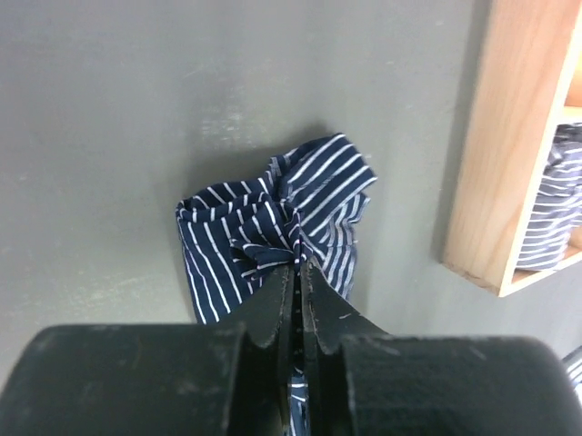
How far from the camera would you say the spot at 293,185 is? 0.163 m
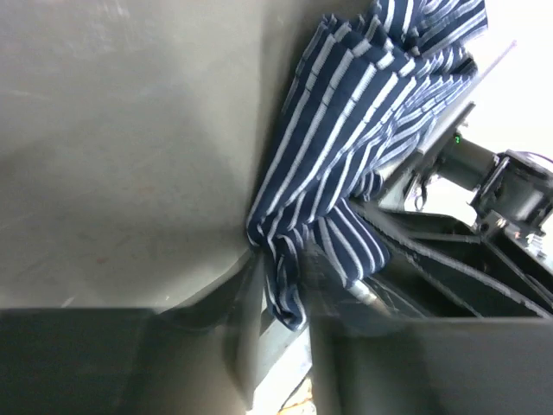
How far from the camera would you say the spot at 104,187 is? 0.073 m
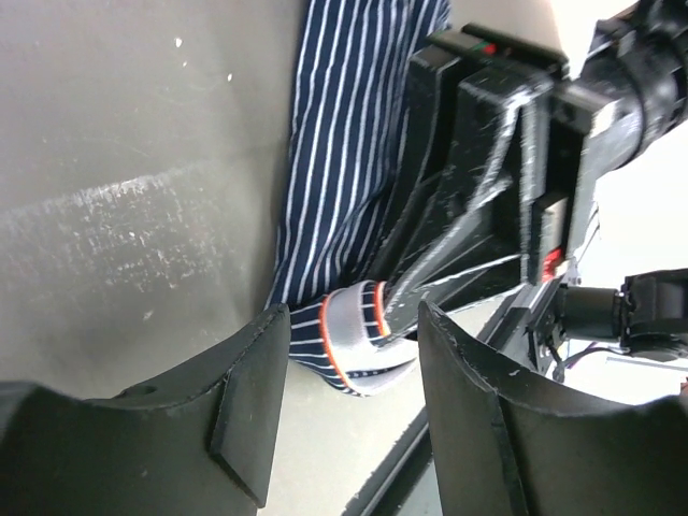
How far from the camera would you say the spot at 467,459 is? 0.083 m
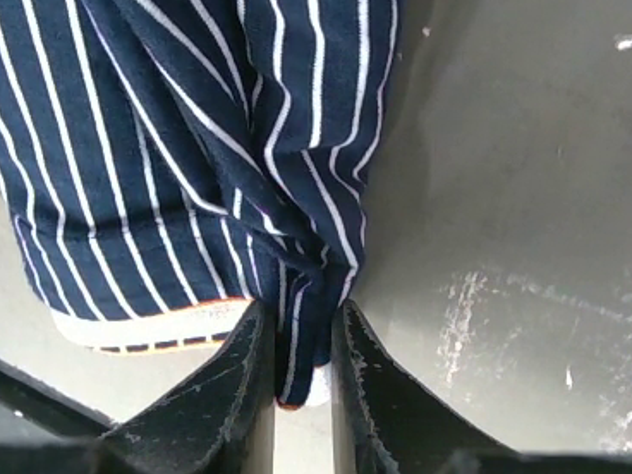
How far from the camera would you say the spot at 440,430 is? 0.081 m
